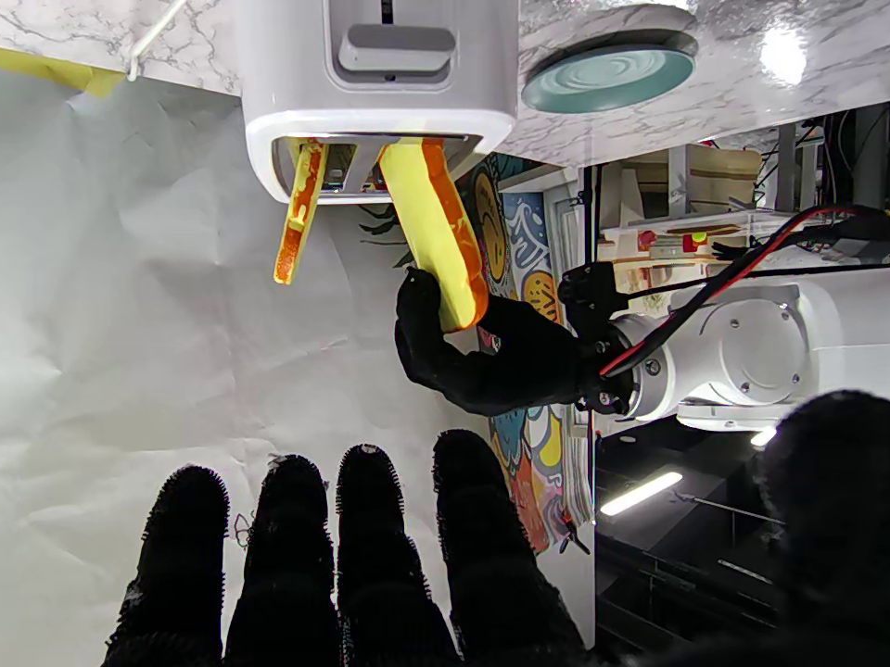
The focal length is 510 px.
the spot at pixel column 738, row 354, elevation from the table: 297 mm
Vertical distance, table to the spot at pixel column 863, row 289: 256 mm
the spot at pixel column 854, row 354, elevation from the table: 300 mm
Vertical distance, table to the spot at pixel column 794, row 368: 310 mm
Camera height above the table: 243 mm
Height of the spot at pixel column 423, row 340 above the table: 274 mm
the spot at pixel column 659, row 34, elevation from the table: 0 mm
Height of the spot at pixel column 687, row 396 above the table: 328 mm
